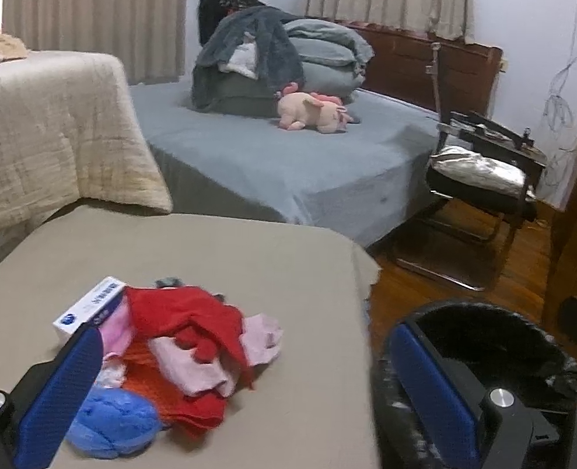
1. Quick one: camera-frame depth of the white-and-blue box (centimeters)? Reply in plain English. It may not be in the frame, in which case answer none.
I'd estimate 35.2 centimetres.
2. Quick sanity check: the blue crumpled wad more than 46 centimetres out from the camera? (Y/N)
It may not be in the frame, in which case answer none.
N
